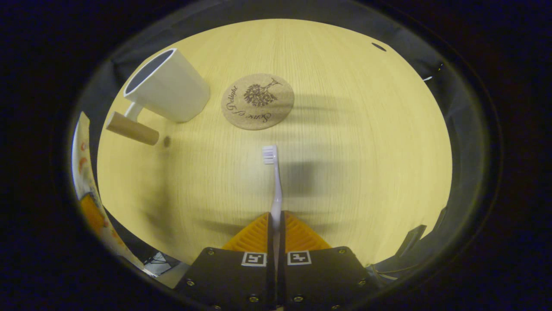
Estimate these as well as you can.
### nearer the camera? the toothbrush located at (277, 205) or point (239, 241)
point (239, 241)

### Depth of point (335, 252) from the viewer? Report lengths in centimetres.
around 6.7cm

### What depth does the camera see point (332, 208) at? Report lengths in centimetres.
around 13.5cm

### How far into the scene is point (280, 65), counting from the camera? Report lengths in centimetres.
around 15.1cm

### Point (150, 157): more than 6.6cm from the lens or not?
yes

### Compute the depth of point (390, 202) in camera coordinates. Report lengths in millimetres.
around 130mm

